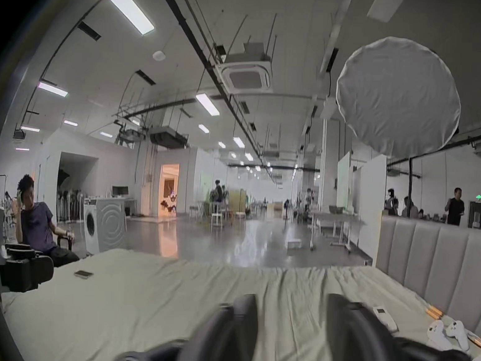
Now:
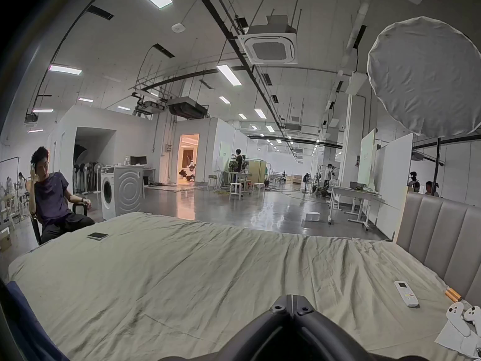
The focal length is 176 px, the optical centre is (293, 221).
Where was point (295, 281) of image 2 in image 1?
[275, 318]
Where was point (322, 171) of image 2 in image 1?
[302, 196]
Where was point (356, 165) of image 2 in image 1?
[334, 188]
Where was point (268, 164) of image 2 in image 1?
[248, 193]
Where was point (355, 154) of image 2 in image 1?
[332, 177]
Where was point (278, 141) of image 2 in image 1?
[258, 168]
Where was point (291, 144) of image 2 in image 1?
[270, 171]
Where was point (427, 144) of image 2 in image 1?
[403, 159]
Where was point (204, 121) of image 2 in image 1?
[184, 151]
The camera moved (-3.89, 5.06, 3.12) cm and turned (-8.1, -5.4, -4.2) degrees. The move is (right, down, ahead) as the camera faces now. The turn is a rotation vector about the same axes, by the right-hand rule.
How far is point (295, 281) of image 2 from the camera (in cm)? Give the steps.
Match in image 1: (275, 318)
Lens distortion: too large to triangulate
Depth ≈ 55.7 cm
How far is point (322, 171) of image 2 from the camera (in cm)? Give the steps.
Match in image 1: (302, 196)
Lens distortion: small
With the camera's turn undone = (302, 196) rotated by (8.1, 5.4, 4.2) degrees = (322, 171)
Shift in x = 322 − 322 = 0 px, too small to triangulate
Depth ≈ 691.4 cm
